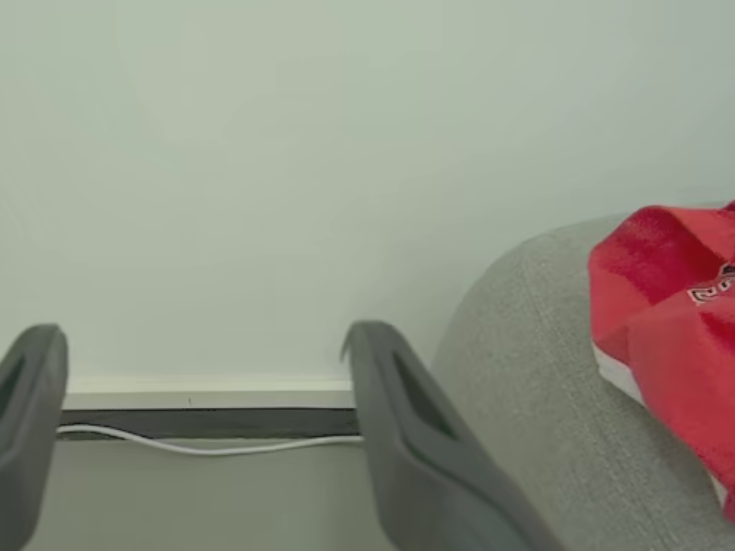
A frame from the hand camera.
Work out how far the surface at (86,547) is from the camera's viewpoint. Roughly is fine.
Roughly 54 centimetres

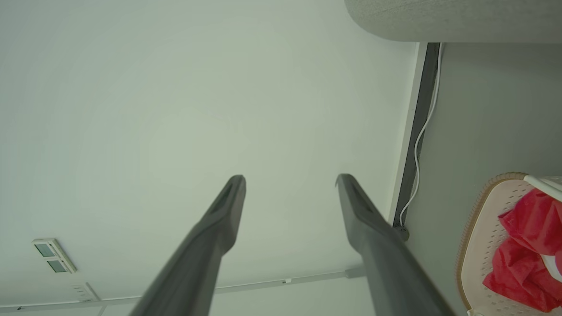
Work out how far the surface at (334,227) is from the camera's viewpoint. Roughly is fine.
Roughly 78 centimetres

